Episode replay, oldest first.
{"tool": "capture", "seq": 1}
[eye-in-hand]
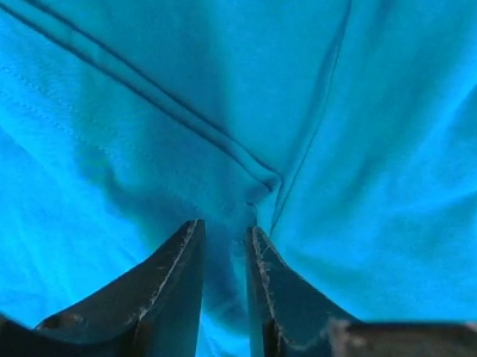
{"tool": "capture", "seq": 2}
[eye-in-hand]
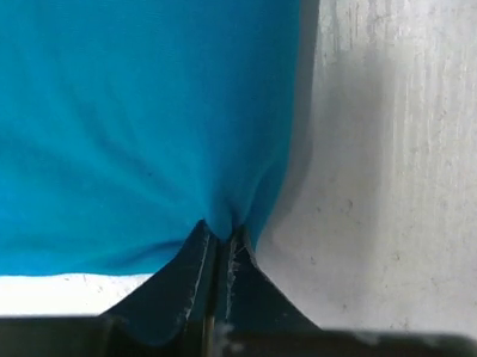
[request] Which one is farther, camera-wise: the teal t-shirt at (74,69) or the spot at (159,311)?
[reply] The teal t-shirt at (74,69).
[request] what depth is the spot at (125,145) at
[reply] Approx. 154 millimetres.
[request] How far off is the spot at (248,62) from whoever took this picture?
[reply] Approx. 129 millimetres.
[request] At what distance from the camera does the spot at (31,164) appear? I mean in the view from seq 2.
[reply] Approx. 171 millimetres.
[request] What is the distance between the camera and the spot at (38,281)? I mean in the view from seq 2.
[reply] Approx. 203 millimetres.
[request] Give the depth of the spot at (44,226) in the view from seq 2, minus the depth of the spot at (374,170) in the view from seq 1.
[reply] 27 millimetres.
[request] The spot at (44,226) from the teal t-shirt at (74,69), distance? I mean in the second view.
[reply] Approx. 65 millimetres.
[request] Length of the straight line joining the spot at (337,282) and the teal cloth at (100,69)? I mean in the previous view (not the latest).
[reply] Approx. 111 millimetres.
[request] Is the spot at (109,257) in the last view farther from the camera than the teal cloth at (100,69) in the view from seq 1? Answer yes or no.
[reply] Yes.
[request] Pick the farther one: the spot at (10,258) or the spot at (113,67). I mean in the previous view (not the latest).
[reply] The spot at (10,258).
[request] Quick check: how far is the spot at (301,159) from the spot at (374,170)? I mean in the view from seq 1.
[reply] Approx. 24 millimetres.
